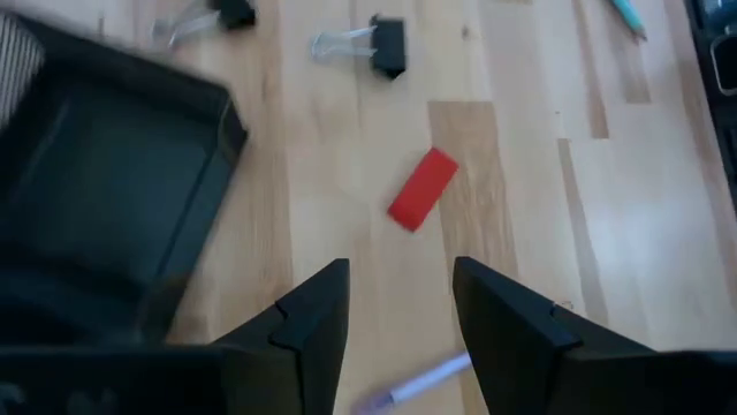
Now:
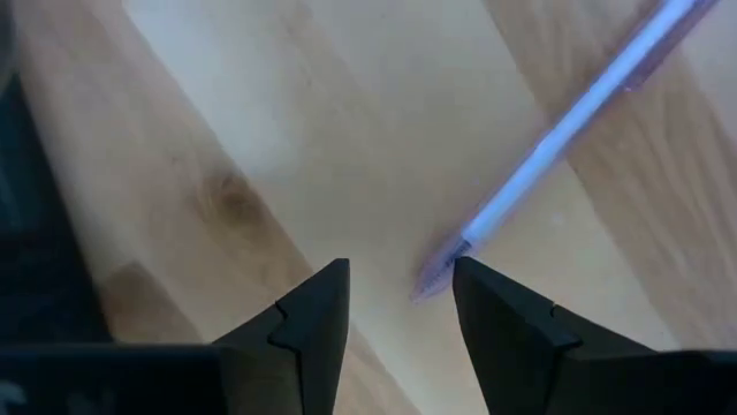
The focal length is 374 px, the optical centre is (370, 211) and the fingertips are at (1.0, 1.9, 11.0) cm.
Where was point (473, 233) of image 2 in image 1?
[399, 396]
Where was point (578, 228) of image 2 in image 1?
out of view
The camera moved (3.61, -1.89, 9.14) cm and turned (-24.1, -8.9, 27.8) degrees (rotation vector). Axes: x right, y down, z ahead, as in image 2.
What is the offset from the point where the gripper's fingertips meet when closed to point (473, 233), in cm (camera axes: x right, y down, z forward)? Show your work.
Match in image 1: (399, 396)
Lens distortion: small
Without the rotation = (399, 396) rotated by (24.1, 8.9, -27.8) degrees = (494, 189)
Shift in y = 189 − 233 = -44 px
Pixels from centre = 189 − 211 = -22 px
Depth = (focal length × move down − pixels from centre × move ahead) ÷ shift = (374 × (-1.89) − (-22) × 9.14) ÷ (-44) = (-706.86 − (-201.08)) ÷ (-44) = -505.78 ÷ (-44) = 11.5 cm
Right of the camera = (x − centre x) × depth ÷ focal length = (473 − 370) × 11.5 ÷ 374 = 3.2 cm
Down from the camera = (y − centre y) × depth ÷ focal length = (233 − 211) × 11.5 ÷ 374 = 0.7 cm
Offset = (right, down, depth) − fingertips = (3.2, 0.7, 11.5) − (1.0, 1.9, 11.0) = (2.2, -1.2, 0.5) cm
Between the fingers? maybe
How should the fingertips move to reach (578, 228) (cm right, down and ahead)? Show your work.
Match in image 1: out of view, so can't triangulate
Depth ≈ 12.3 cm
Right of the camera = (x − centre x) × depth ÷ focal length = (578 − 370) × 12.3 ÷ 374 = 6.8 cm
Down from the camera = (y − centre y) × depth ÷ focal length = (228 − 211) × 12.3 ÷ 374 = 0.6 cm
Offset = (right, down, depth) − fingertips = (6.8, 0.6, 12.3) − (1.0, 1.9, 11.0) = (5.8, -1.3, 1.3) cm
Between the fingers? no
